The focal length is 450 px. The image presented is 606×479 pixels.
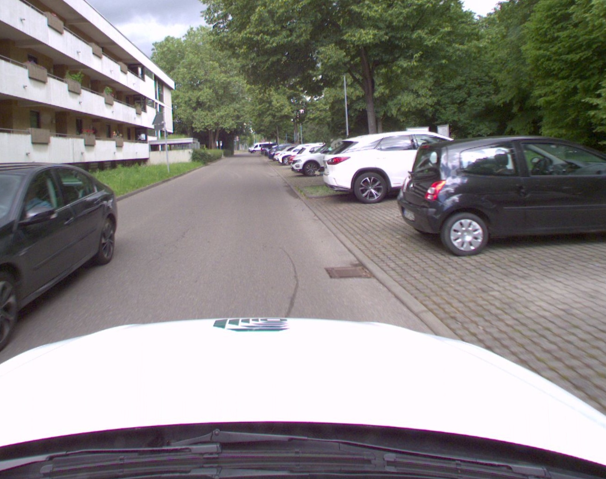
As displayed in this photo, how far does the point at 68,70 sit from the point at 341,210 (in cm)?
2164

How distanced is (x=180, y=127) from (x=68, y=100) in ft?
177

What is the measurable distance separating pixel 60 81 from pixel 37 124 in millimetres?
4277

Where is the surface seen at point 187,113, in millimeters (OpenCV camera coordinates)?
(-18076, -19025, 66075)

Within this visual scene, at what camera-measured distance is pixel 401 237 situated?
7.41m

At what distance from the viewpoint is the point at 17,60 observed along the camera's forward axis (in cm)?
1826

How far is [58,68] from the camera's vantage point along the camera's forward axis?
23269 millimetres

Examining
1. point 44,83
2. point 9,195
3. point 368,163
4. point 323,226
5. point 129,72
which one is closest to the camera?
point 9,195

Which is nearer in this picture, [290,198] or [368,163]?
[368,163]

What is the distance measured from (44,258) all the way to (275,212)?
705cm

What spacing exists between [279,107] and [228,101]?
37452mm

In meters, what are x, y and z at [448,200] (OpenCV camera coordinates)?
(1.81, -0.53, 6.08)

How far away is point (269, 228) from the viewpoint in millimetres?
8734

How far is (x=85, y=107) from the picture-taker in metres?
23.0

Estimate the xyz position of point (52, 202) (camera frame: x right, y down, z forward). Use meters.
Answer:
(-2.88, -0.39, 4.89)

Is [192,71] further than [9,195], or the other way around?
[192,71]

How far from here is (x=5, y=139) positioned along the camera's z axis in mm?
15165

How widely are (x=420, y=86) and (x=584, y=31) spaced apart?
16.0 meters

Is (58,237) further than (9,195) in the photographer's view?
No

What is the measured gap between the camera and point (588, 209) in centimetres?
617

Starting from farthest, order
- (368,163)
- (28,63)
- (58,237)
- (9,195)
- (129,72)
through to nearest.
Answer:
(129,72) > (28,63) > (368,163) > (9,195) > (58,237)

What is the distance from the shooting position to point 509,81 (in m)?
35.4

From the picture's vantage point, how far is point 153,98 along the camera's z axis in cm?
3981
